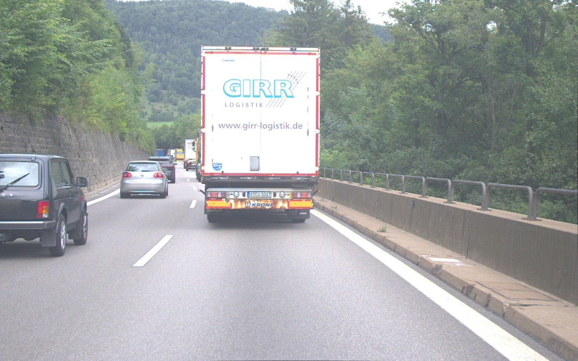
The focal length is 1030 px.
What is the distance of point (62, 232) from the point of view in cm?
1526

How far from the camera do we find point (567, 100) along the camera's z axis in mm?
28520

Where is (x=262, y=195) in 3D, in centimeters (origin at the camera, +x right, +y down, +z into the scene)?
(-51, 40, 2181)

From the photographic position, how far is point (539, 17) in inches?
1098

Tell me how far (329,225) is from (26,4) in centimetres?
1168

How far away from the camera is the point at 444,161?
3849 cm

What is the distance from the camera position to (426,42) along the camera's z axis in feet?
163

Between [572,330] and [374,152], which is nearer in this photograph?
[572,330]

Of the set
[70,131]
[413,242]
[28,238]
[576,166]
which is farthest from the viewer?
[70,131]

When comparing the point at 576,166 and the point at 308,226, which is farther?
the point at 576,166

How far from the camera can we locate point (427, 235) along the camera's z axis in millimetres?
18932

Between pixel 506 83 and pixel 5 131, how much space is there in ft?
61.0

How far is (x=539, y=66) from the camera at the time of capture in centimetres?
2983

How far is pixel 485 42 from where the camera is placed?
3665cm

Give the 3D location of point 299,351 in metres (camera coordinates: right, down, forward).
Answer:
(0.11, 1.41, 8.41)

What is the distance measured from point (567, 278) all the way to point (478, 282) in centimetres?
146

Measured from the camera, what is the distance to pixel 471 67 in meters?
42.1

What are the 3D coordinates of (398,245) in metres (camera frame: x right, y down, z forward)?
(1.91, 1.17, 17.73)

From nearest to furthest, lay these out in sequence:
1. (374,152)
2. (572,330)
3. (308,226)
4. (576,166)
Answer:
(572,330), (308,226), (576,166), (374,152)

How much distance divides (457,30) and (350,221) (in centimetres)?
1526

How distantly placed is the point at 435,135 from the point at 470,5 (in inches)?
388

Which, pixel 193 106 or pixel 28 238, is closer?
pixel 28 238

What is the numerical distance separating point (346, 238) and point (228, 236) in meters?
2.43
